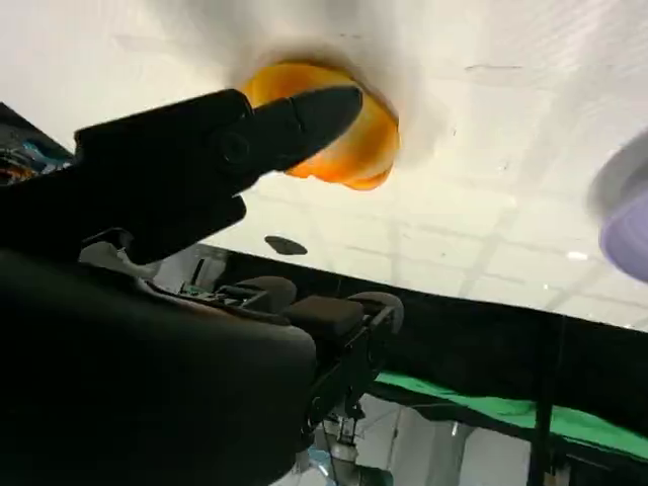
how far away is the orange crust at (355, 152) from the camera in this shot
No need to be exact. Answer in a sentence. Along the camera's viewing axis, the orange crust at (355, 152) is 20 cm out.
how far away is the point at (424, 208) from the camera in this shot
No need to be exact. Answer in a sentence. Along the camera's viewing axis, the point at (424, 208) is 31 cm out.
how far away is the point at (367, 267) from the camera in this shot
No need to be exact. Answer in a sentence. Along the camera's viewing axis, the point at (367, 267) is 50 cm out.
